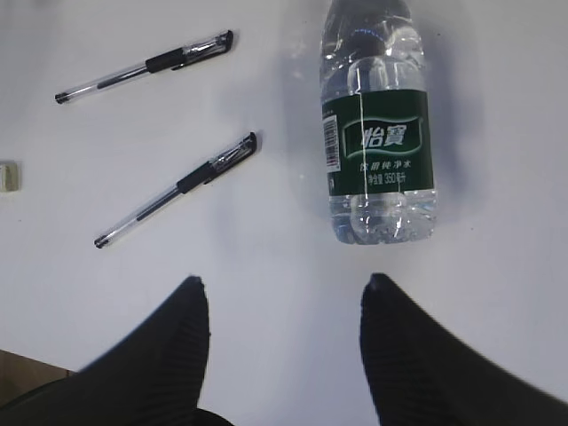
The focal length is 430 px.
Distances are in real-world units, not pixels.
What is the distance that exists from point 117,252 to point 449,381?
311 mm

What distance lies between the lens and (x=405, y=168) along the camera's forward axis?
0.741ft

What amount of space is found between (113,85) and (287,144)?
0.145 meters

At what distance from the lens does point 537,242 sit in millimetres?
260

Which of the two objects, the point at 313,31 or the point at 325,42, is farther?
the point at 313,31

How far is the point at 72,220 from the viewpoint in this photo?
1.144 feet

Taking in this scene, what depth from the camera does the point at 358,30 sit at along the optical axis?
23.3cm

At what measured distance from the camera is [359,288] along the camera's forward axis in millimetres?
289

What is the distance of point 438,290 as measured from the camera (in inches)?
10.87

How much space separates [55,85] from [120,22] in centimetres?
7.4

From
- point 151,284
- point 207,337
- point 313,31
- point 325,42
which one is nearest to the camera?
point 207,337

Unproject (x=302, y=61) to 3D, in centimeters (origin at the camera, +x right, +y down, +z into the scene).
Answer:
(1.1, -9.1, 29.4)

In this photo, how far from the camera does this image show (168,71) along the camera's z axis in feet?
1.050

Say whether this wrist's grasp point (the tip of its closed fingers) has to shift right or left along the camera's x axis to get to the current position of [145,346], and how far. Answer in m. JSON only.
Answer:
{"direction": "left", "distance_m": 0.025}

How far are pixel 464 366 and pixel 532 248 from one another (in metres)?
0.219

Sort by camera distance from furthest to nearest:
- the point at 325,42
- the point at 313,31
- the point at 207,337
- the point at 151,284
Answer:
the point at 151,284 → the point at 313,31 → the point at 325,42 → the point at 207,337

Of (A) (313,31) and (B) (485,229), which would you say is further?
(A) (313,31)

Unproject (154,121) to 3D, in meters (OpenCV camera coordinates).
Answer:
(-0.097, -0.056, 0.325)

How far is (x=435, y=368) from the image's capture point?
74mm

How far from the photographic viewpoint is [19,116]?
35.8cm

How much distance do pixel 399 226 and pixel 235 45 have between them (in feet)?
0.564

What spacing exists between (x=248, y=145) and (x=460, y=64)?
0.471 feet

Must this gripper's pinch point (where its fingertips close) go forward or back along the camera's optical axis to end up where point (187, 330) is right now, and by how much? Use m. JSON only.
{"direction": "back", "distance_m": 0.025}

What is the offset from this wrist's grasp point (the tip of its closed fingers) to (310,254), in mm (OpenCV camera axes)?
(18, 14, 176)

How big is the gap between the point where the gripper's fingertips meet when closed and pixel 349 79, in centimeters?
14.6

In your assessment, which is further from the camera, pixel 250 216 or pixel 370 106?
pixel 250 216

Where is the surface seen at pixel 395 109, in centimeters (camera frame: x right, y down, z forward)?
(5.6, -4.5, 22.5)
